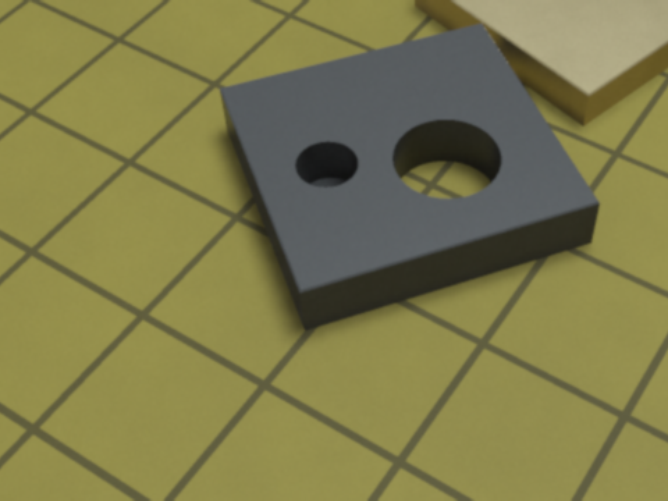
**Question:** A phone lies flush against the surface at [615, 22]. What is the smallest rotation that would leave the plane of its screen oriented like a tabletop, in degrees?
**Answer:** 0

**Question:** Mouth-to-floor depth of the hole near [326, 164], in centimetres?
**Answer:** 1.5

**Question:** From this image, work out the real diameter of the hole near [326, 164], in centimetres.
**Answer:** 1.8

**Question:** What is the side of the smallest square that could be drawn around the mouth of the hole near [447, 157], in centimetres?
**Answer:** 3.1

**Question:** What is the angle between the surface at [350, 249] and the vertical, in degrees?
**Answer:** 90

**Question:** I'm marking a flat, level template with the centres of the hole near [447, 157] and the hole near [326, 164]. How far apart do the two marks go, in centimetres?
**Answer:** 3.4

